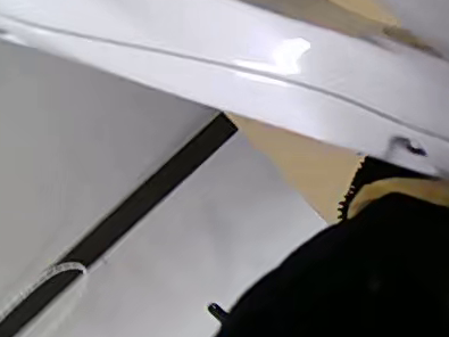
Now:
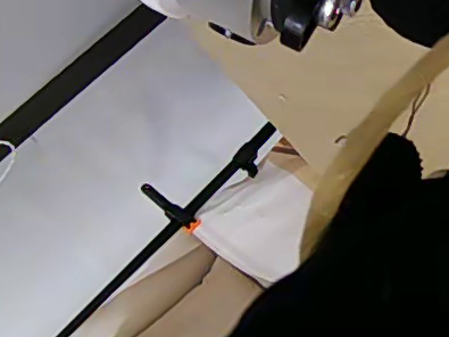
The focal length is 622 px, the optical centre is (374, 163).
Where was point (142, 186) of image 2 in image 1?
[209, 305]
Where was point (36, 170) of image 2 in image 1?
[106, 291]
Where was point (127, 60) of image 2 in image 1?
[194, 180]
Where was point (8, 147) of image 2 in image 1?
[80, 270]
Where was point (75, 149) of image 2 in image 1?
[143, 269]
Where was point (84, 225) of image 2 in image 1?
out of view
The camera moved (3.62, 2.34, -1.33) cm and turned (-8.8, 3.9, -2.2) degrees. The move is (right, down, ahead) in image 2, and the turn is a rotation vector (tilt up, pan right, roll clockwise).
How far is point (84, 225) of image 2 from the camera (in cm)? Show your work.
Match in image 1: out of view, so can't triangulate
Estimated depth ≈ 97.7 cm
